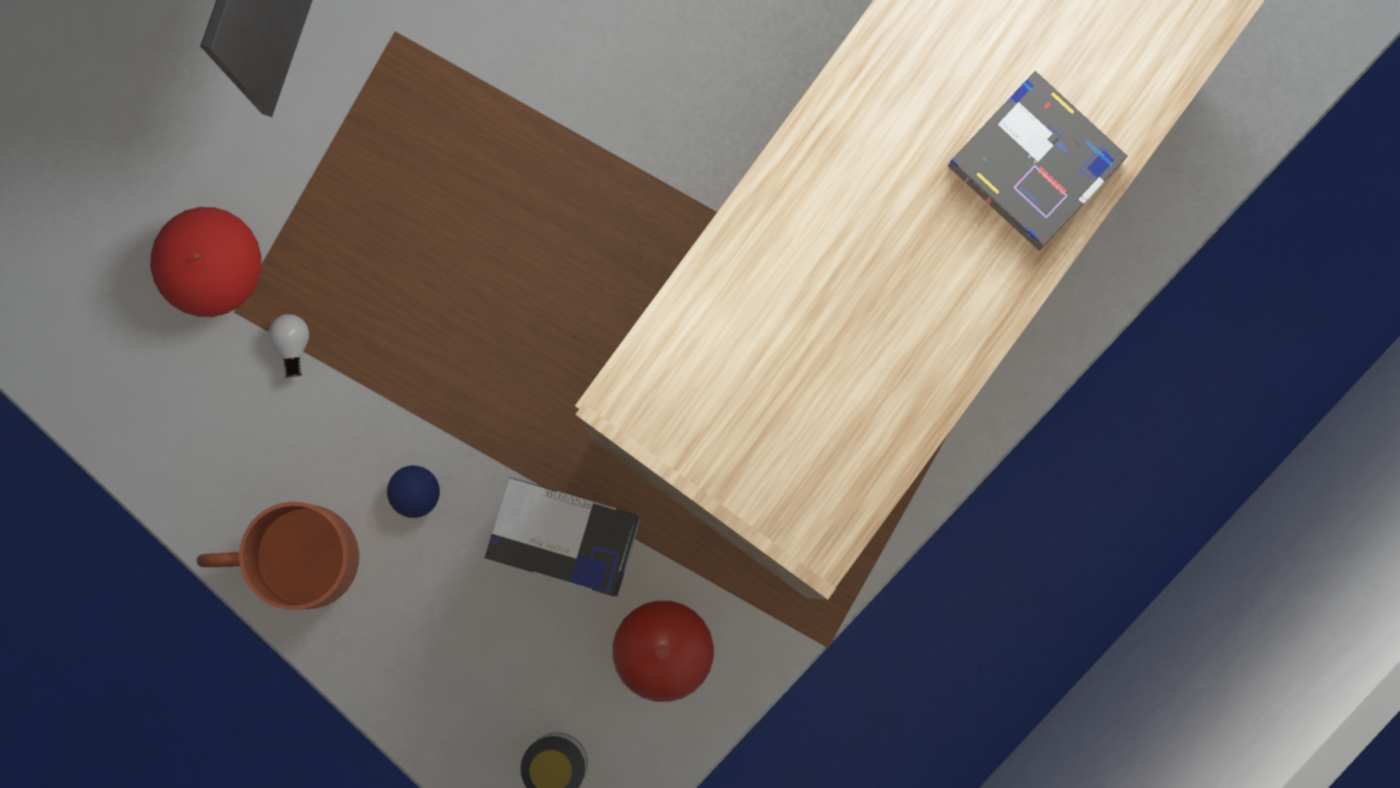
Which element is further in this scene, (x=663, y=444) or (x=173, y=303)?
(x=173, y=303)

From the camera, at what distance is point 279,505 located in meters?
2.689

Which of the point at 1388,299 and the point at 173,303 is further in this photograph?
the point at 1388,299

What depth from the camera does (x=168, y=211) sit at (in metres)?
2.798

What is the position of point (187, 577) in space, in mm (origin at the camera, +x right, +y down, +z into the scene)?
(-512, 183, 3691)

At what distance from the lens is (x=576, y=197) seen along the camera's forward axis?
2798mm

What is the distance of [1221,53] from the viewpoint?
7.723 feet

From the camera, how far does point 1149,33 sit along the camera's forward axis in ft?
7.726

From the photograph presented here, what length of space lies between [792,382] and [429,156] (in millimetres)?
555

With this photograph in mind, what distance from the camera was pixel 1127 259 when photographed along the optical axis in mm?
2796

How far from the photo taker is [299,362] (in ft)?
9.102

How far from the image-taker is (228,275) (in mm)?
2725

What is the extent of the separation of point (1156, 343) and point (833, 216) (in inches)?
55.41

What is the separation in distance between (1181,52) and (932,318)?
0.233m

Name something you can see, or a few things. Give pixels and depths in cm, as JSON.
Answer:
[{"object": "bottle", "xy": [554, 762], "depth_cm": 265.8}, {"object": "ball", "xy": [413, 491], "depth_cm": 274.6}]

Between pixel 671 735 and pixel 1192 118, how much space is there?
2.004ft

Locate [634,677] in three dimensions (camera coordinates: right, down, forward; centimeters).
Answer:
(-4.8, 20.9, 271.9)
